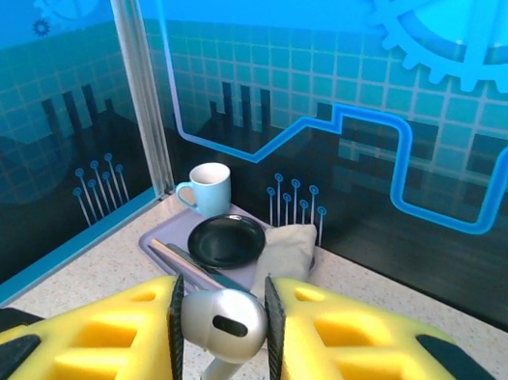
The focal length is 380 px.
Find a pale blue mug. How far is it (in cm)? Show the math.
Position in the image: (207, 188)
Edges: (202, 164), (202, 215)
Apparent size = 215 - 164 = 51 px
Actual size: about 10.9 cm
Distance = focal length * actual size / apparent size = 380 * 10.9 / 51 = 81.2 cm
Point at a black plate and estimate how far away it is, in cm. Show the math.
Position in the image: (226, 240)
Edges: (187, 242), (265, 242)
Apparent size = 265 - 187 = 78 px
Actual size: about 14.8 cm
Distance = focal length * actual size / apparent size = 380 * 14.8 / 78 = 72.1 cm
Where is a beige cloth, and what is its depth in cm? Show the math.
Position in the image: (288, 248)
Edges: (260, 256), (311, 267)
Apparent size = sqrt((311 - 260)^2 + (267 - 256)^2) = 52 px
Actual size: about 9.4 cm
Distance = focal length * actual size / apparent size = 380 * 9.4 / 52 = 68.7 cm
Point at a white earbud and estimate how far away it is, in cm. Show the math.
Position in the image: (220, 323)
Edges: (186, 338), (266, 332)
Apparent size = sqrt((266 - 186)^2 + (338 - 332)^2) = 80 px
Actual size: about 1.9 cm
Distance = focal length * actual size / apparent size = 380 * 1.9 / 80 = 9.0 cm
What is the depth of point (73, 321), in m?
0.068
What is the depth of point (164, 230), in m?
0.797
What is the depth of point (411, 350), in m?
0.058
